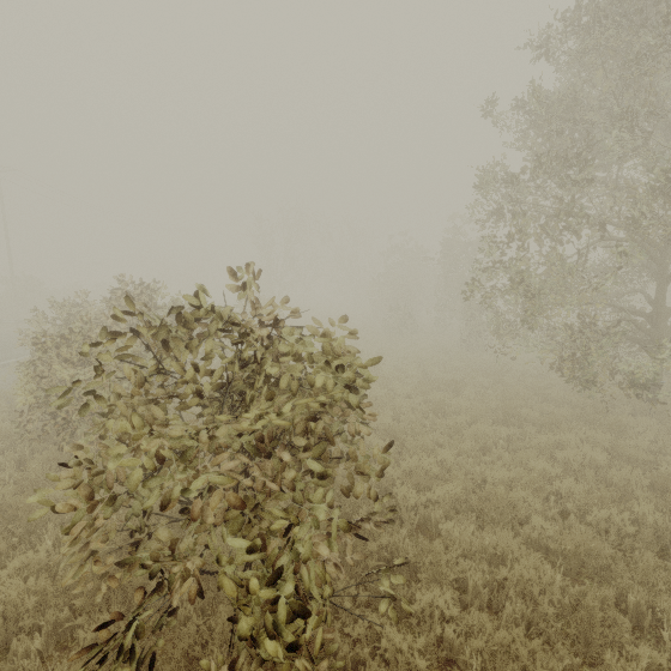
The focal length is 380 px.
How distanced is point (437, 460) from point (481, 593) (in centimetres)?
298

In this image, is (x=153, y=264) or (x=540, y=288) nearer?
(x=540, y=288)

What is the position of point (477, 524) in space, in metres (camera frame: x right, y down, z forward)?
(2.25, 2.99, 6.14)

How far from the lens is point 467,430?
8.36 metres

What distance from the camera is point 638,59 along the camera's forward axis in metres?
7.69

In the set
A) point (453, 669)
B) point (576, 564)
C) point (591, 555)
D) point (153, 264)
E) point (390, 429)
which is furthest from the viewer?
point (153, 264)

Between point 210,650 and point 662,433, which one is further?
point 662,433

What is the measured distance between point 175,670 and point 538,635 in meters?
3.80

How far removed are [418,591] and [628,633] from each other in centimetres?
221

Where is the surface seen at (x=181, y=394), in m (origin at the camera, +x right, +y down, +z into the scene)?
(-1.49, 0.57, 3.69)

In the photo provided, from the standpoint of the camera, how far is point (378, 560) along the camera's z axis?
16.8 feet

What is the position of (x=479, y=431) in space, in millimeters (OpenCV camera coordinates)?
(3266, 2186, 8762)

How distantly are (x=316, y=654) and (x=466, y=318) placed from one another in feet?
58.5

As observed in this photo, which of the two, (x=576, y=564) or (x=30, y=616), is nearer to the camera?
(x=30, y=616)

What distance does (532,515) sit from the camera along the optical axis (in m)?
5.83

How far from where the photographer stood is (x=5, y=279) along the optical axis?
31.4m

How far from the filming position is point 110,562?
4043 mm

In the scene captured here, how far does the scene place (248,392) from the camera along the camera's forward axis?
3510 millimetres

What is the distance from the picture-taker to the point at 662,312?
1069cm

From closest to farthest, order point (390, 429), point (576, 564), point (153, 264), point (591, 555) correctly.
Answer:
point (576, 564)
point (591, 555)
point (390, 429)
point (153, 264)

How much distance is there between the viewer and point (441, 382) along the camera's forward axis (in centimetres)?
1249
